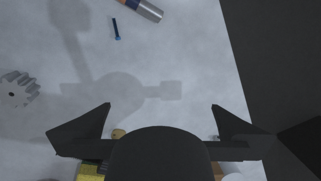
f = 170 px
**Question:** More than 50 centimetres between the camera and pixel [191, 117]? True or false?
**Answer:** false

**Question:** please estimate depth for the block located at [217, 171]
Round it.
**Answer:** around 31 centimetres

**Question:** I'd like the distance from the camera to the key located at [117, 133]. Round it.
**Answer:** around 26 centimetres

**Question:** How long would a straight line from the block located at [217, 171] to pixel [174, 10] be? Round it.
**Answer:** around 28 centimetres

